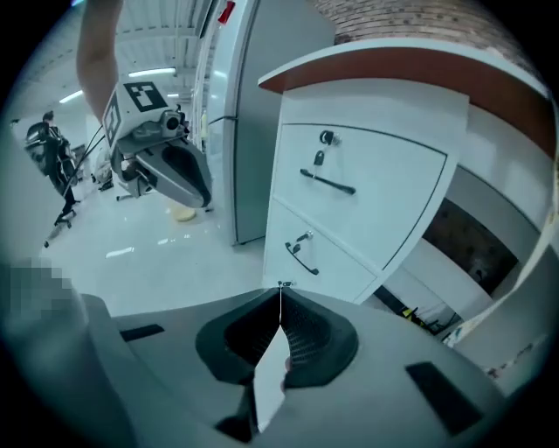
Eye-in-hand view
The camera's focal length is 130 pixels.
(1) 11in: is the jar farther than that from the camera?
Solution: no jar in this image
